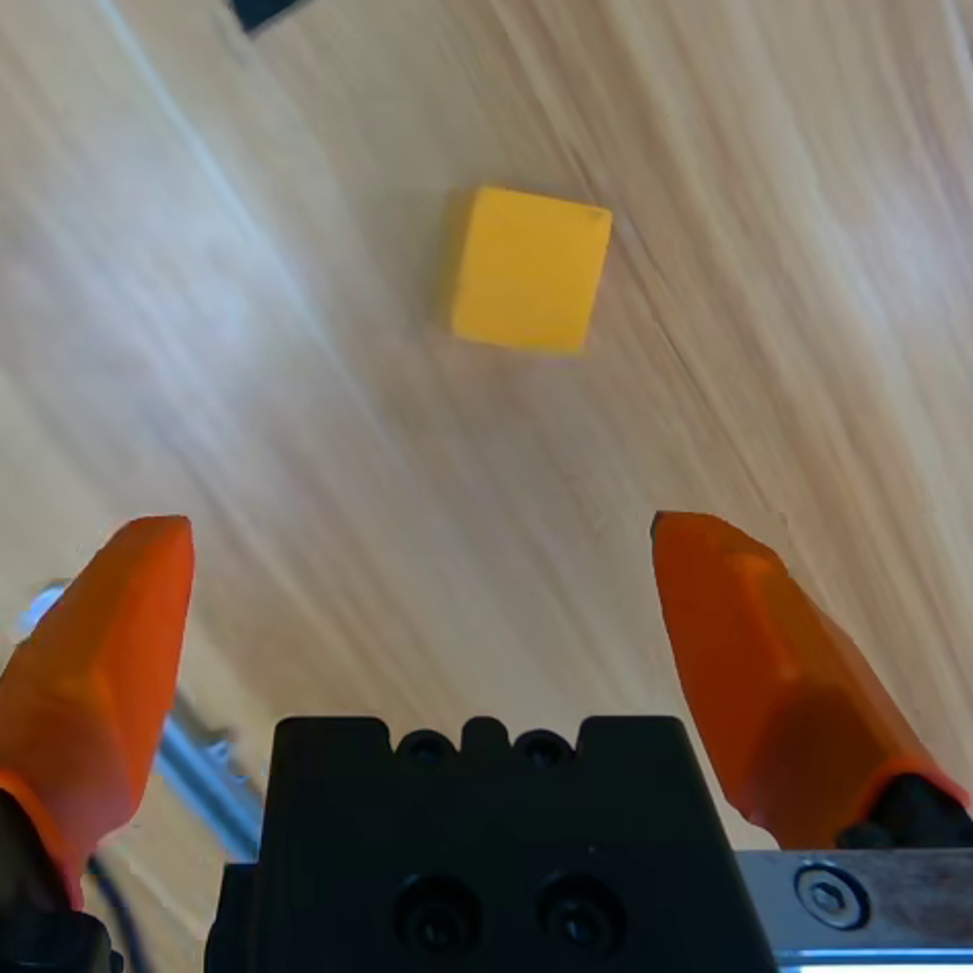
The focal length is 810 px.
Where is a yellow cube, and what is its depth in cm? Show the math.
Pixel: (527, 268)
Edge pixels: (508, 348), (534, 194)
Apparent span = sqrt((534 - 508)^2 + (348 - 194)^2) = 156 px
Actual span ≈ 4.2 cm
Distance from the camera = focal length * actual span / apparent span = 810 * 4.2 / 156 = 21.8 cm
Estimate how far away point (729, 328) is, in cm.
27.1
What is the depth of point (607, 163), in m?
0.254
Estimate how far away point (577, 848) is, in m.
0.070
